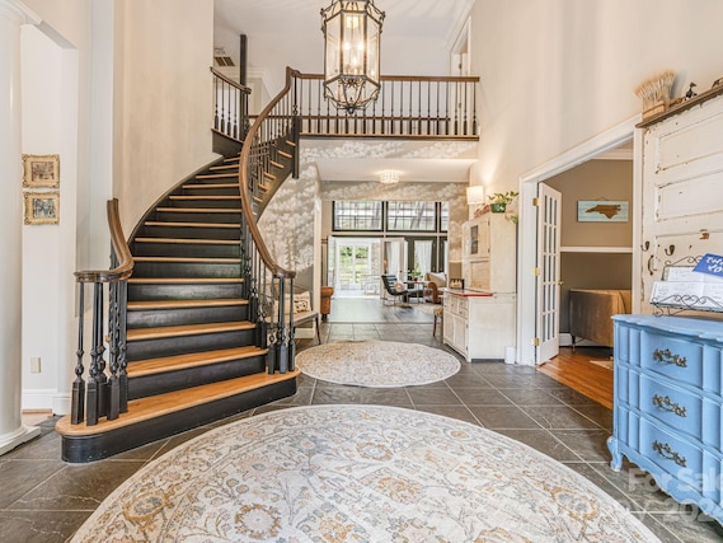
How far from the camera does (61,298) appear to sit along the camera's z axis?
2.69 metres

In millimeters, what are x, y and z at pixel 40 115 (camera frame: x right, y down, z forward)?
(-2451, -1190, 2718)

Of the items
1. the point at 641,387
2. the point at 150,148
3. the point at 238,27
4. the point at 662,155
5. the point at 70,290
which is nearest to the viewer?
the point at 641,387

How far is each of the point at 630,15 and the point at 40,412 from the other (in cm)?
508

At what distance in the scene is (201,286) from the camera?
3399 millimetres

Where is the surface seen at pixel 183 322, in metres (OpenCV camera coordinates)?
(-1.53, 0.44, 3.10)

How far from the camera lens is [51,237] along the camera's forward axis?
106 inches

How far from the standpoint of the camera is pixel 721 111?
180 centimetres

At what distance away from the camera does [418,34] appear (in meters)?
7.25

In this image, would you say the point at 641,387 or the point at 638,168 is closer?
the point at 641,387

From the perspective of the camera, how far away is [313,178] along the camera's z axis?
19.1ft

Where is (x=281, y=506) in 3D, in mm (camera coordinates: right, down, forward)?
(-362, 1057, 1631)

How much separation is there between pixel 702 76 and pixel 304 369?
373 centimetres

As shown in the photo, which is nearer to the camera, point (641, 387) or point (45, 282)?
point (641, 387)

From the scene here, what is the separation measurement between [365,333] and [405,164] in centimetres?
287

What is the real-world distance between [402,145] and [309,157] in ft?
4.81

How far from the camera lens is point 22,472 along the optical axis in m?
1.89

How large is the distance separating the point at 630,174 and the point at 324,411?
531 cm

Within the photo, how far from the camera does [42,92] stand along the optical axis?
8.91 feet

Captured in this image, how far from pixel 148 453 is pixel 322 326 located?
4.79 m

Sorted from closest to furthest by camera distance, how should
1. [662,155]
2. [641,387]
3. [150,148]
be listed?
[641,387], [662,155], [150,148]

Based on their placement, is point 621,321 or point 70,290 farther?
point 70,290

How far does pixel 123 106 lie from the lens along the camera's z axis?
10.8ft
